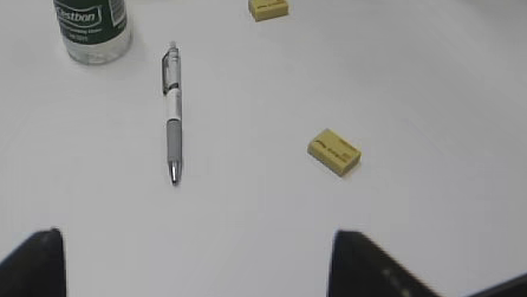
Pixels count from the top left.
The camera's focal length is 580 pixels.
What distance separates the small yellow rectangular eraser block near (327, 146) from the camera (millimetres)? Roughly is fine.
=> 428 mm
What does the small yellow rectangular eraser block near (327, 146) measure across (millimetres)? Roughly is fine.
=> 22 mm
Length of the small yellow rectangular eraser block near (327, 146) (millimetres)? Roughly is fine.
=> 33 mm
